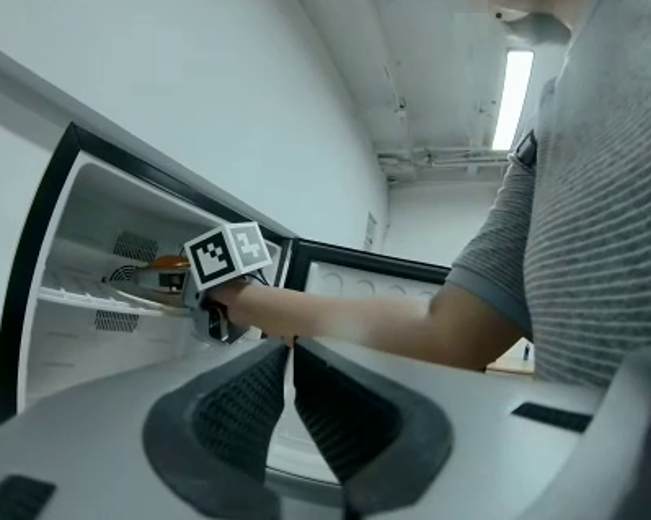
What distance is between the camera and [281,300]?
288 mm

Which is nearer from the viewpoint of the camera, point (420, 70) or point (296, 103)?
point (296, 103)

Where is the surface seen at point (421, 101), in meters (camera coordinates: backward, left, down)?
(-2.396, -1.160, -1.745)

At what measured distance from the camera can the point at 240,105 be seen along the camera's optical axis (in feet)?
3.452

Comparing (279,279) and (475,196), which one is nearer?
(279,279)

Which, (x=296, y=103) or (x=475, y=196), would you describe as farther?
(x=475, y=196)

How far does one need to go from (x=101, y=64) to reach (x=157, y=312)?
913mm

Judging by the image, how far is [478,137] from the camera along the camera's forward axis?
2731 millimetres

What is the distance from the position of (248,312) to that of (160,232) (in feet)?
1.020

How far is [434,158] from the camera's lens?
10.382ft

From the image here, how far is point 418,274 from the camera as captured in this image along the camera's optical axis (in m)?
0.461

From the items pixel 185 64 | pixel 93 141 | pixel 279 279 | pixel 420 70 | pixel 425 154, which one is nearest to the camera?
pixel 93 141

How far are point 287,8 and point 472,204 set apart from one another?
11.288 feet

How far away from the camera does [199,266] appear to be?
28.0 centimetres

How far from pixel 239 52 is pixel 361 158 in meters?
1.912

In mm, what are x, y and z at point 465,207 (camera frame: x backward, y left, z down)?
(-3441, -2106, -709)

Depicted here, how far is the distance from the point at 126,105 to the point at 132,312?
830 millimetres

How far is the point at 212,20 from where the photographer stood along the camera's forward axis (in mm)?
762

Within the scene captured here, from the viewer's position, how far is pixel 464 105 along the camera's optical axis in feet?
7.569

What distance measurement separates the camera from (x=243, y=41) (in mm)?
960

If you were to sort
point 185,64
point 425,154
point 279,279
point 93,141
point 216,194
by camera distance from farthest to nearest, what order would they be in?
point 425,154, point 216,194, point 185,64, point 279,279, point 93,141

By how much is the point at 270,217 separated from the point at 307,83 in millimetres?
1094

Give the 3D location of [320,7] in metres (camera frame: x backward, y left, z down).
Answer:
(-1.356, -0.038, -2.007)
